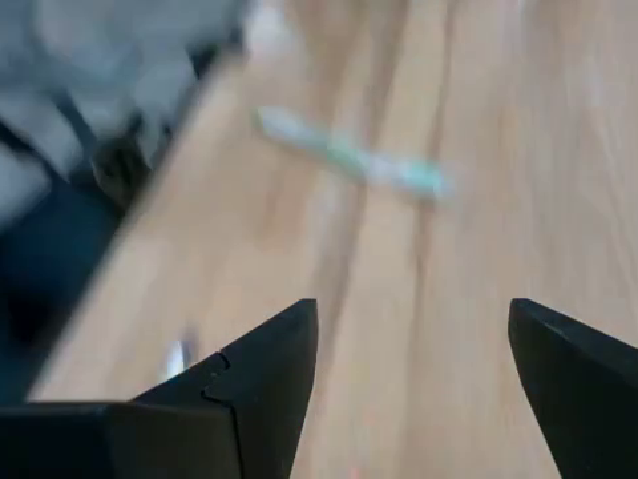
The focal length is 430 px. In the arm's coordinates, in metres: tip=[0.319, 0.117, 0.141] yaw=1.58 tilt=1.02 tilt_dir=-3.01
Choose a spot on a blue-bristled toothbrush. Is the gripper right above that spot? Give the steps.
Blue-bristled toothbrush: pixel (412, 174)
Spot straight below the gripper: (443, 440)
Error right in the picture ≈ -0.004 m
Error up in the picture ≈ 0.176 m
Picture right, in the arm's axes = (cos(yaw), sin(yaw)) = (cos(1.58), sin(1.58)) = (-0.009, 1.000)
Picture up, in the arm's axes = (-sin(yaw), cos(yaw)) = (-1.000, -0.009)
Move = error right × picture right + error up × picture up = -0.004 × (-0.009, 1.000) + 0.176 × (-1.000, -0.009) = (-0.176, -0.006) m
Goal = tip + move = (0.319, 0.117) + (-0.176, -0.006) = (0.143, 0.111) m
Distance to move = √((-0.176)² + (-0.006)²) = 0.176 m
Lined up (within 0.02 m)? 0.176 ≥ 0.02, so no
